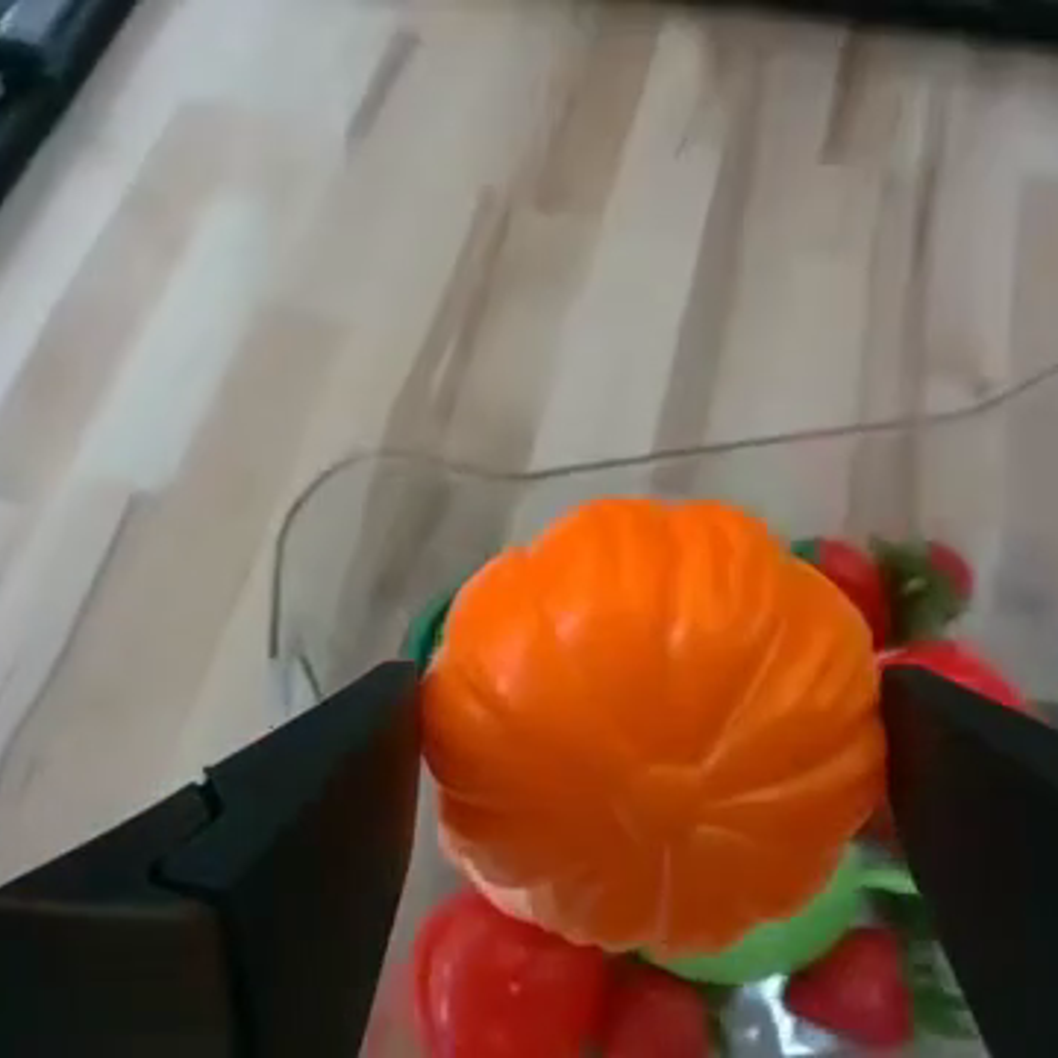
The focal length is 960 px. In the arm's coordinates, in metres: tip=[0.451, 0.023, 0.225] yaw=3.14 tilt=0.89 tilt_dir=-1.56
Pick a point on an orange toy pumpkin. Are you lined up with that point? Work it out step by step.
Orange toy pumpkin: at (650, 756)
Going straight down, the gripper lands at: (651, 704)
Error right in the picture ≈ -0.001 m
Error up in the picture ≈ -0.008 m
Picture right, in the arm's axes = (cos(yaw), sin(yaw)) = (cos(3.14), sin(3.14)) = (-1.000, 0.002)
Picture up, in the arm's axes = (-sin(yaw), cos(yaw)) = (-0.002, -1.000)
Move = error right × picture right + error up × picture up = -0.001 × (-1.000, 0.002) + (-0.008) × (-0.002, -1.000) = (0.001, 0.008) m
Target = tip + move = (0.451, 0.023) + (0.001, 0.008) = (0.452, 0.031) m
Length of the move = √(0.001² + 0.008²) = 0.008 m
Lined up (within 0.02 m)? 0.008 < 0.02, so yes
